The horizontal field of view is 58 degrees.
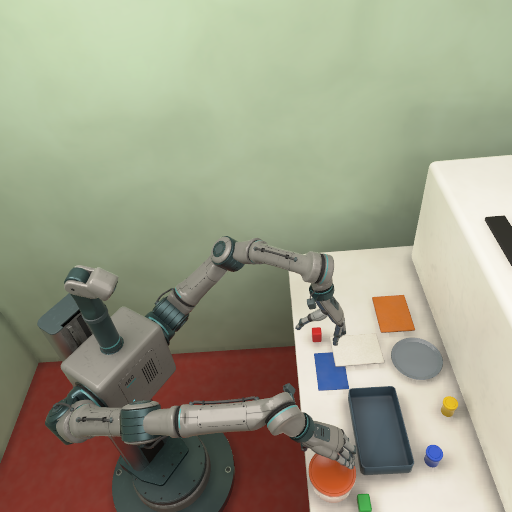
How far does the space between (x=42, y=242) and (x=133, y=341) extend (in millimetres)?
892

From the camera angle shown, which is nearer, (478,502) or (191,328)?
(478,502)

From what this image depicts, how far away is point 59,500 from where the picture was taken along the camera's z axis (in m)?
2.03

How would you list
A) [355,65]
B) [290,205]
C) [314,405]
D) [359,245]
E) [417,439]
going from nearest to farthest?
1. [417,439]
2. [314,405]
3. [355,65]
4. [290,205]
5. [359,245]

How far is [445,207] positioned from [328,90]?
545mm

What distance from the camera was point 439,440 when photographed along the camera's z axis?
47.94 inches

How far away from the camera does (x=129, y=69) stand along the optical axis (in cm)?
145.6

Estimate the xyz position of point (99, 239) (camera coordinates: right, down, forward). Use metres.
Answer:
(-0.662, -0.070, 1.950)

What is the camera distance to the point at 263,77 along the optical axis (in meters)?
1.48

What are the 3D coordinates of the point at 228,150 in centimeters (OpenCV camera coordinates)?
(-9.9, -38.1, 166.2)

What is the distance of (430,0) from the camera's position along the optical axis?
1331 mm

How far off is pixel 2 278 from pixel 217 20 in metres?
1.51

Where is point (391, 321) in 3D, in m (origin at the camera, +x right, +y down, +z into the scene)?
(0.440, 0.213, 1.498)

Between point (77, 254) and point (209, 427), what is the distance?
126.8cm

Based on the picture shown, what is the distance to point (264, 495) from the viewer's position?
196.7 cm

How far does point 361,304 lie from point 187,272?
2.810 feet

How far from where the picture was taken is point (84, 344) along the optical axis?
1336 millimetres

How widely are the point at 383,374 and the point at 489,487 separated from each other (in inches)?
14.85

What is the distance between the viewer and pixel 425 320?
1.50 metres

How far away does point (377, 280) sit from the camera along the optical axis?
1.64 metres

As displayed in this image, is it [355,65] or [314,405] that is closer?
[314,405]

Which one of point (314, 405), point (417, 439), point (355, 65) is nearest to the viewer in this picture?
point (417, 439)

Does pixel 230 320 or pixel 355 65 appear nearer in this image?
pixel 355 65
